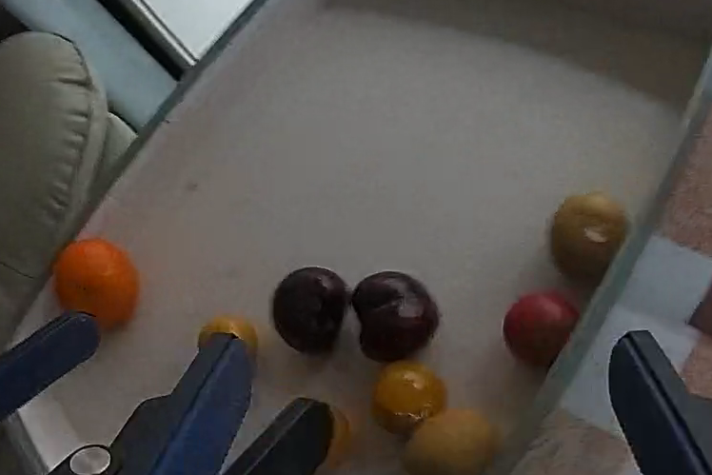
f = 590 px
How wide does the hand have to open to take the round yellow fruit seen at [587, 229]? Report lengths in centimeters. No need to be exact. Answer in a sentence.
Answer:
From the image, the width of the round yellow fruit seen at [587, 229] is estimated at 2cm.
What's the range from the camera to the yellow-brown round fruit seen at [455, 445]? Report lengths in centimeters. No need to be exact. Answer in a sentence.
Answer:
The range from the camera to the yellow-brown round fruit seen at [455, 445] is 15cm.
